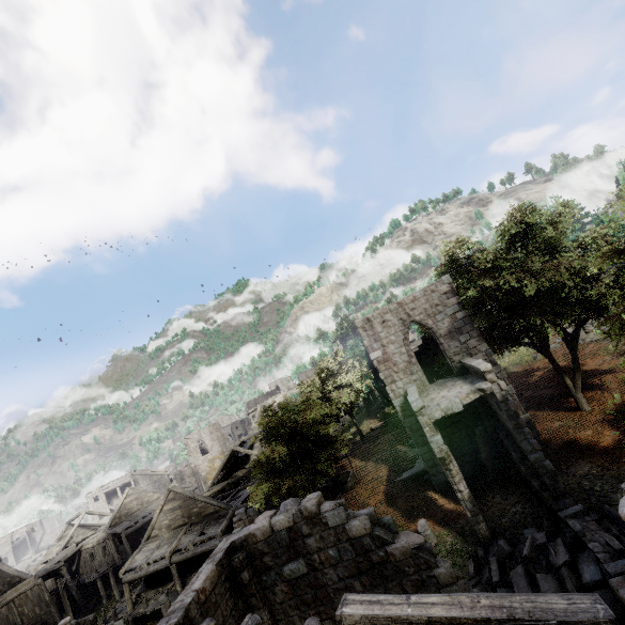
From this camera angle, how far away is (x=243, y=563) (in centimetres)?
950

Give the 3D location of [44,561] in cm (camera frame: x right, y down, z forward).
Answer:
(-3260, 3038, 4175)

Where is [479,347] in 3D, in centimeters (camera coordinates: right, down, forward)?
(915, 198, 1867)

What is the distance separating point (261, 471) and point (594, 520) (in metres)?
15.0

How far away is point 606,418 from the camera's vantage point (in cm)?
1720

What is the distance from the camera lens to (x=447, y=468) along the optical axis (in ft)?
45.9

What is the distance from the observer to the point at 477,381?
15309 millimetres

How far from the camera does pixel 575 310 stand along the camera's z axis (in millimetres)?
17109

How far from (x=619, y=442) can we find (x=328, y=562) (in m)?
14.8

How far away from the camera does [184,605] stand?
25.2 feet

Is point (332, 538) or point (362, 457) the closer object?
point (332, 538)

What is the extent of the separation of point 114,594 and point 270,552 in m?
36.0

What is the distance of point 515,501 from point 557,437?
495 cm

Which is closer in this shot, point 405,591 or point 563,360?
point 405,591

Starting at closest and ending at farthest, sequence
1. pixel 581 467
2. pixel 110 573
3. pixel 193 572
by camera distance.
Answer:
pixel 581 467, pixel 193 572, pixel 110 573

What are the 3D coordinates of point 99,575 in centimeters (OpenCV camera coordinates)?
(-2142, 2658, 3455)

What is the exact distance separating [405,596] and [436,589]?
3355 millimetres

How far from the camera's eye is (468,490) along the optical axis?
14.0 metres

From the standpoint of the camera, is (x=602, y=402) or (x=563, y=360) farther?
(x=563, y=360)

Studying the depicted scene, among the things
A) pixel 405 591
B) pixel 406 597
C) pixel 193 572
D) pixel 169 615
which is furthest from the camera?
pixel 193 572

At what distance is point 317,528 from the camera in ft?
31.1

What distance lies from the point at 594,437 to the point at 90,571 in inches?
1952

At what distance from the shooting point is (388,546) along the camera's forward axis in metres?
9.01
